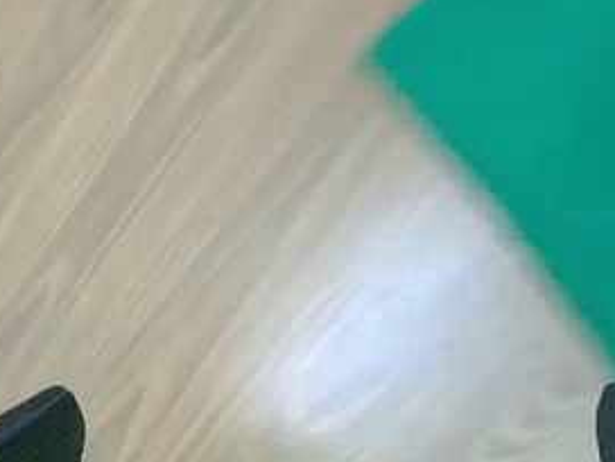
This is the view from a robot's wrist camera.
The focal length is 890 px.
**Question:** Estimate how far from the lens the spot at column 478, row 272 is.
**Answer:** 35.6 cm.

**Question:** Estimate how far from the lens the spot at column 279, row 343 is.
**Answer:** 40.3 cm.

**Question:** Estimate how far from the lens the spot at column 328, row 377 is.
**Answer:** 39.4 cm.

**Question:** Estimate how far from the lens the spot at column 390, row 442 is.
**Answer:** 38.5 cm.

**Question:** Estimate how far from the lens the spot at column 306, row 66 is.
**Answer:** 37.7 cm.

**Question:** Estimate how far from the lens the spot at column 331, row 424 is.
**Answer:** 39.7 cm.

